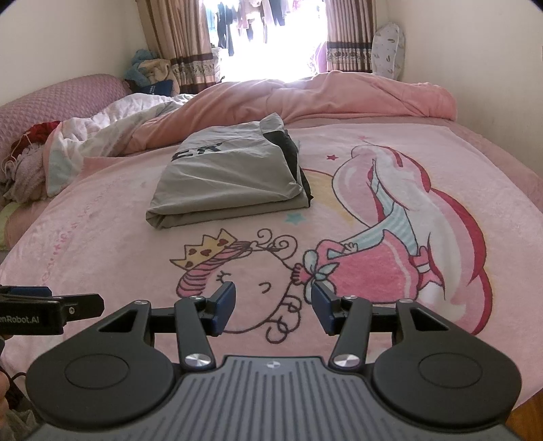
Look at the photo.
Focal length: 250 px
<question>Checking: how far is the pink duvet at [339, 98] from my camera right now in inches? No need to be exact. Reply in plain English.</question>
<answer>34 in, roughly.</answer>
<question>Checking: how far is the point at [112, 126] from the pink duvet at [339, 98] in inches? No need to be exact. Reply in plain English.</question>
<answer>Roughly 36 in.</answer>
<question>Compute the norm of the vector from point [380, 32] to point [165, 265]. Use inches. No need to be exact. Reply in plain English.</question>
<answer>Around 106 in, point to point.</answer>
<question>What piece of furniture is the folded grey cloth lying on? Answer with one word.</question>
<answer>Bed</answer>
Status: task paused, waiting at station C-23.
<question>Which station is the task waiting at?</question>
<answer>The task is waiting at station C-23.</answer>
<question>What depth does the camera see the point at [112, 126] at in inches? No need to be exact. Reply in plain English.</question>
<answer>Estimated at 32 in.</answer>
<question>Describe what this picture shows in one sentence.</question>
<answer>A black two-fingered gripper is in front of a bed with a pink unicorn-print cover and a folded grey cloth on it, with a bright window and curtains behind.</answer>
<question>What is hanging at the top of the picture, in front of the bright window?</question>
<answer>Some clothes are hanging there.</answer>
